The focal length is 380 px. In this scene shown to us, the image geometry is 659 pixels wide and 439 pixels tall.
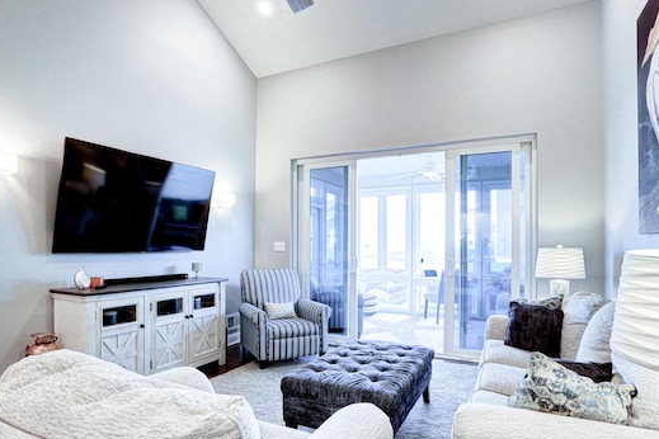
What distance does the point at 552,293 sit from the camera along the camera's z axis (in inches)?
133

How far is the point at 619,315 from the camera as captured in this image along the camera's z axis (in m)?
0.96

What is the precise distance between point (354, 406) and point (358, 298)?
12.0 ft

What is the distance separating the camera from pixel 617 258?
284cm

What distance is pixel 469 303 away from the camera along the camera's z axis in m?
4.12

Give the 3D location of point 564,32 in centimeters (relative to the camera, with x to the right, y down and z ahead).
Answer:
(227, -180, 372)

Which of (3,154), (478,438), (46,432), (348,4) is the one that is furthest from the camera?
(348,4)

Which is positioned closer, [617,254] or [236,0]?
[617,254]

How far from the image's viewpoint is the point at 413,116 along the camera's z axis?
4.31m

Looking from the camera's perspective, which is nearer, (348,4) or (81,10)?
(81,10)

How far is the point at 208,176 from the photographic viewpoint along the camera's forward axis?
4267 mm

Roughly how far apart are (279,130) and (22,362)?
4384mm

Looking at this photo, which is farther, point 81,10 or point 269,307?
point 269,307

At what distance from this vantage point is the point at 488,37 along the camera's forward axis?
13.2 feet

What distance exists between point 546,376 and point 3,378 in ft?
5.75

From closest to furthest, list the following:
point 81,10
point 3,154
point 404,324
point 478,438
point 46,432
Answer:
point 46,432 < point 478,438 < point 3,154 < point 81,10 < point 404,324

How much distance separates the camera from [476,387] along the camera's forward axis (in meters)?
2.23

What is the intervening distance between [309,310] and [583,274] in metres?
2.60

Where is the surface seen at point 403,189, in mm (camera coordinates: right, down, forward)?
(1369, -551, 7114)

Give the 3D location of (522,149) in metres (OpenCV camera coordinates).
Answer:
(1.98, -0.72, 3.94)

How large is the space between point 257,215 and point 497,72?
3327 millimetres

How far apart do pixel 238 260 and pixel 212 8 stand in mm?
3003

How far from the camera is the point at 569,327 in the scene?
2.68 metres
